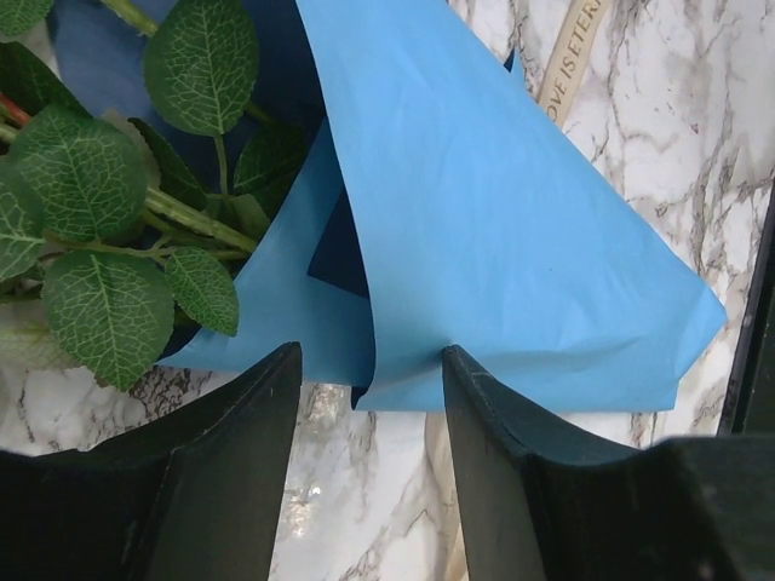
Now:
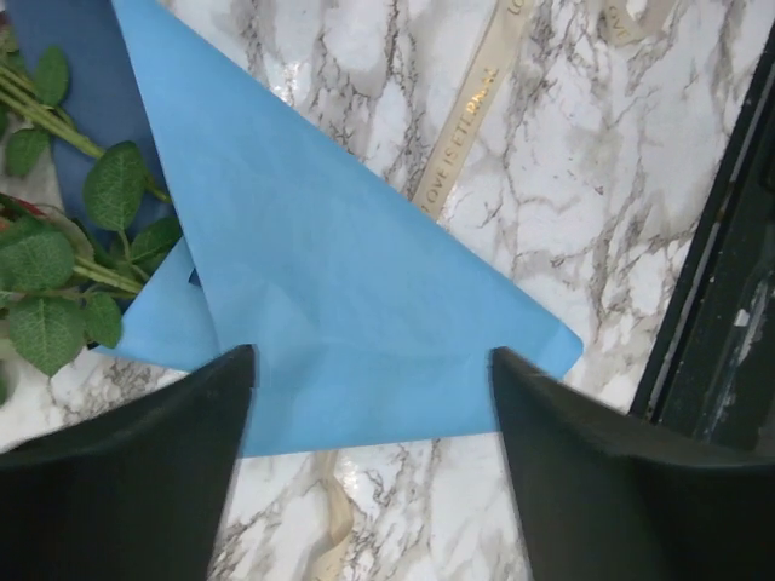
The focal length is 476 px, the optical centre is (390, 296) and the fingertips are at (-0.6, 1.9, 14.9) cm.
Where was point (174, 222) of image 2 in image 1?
[298, 127]
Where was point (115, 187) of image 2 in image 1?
[200, 64]
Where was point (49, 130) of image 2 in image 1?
out of view
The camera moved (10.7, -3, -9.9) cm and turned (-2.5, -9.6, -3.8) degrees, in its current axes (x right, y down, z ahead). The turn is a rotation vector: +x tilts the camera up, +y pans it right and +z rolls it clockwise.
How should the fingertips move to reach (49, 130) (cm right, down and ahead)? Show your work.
Same point in image 1: out of view, so can't triangulate
Depth by eye ≈ 26.7 cm
Right of the camera ≈ -19.5 cm
Down from the camera ≈ -9.5 cm
From the fingertips = (right, down, depth) - fingertips = (-19.5, -9.5, 26.7) - (-0.6, 1.9, 14.9) = (-18.9, -11.4, 11.8) cm
Between the fingers? no
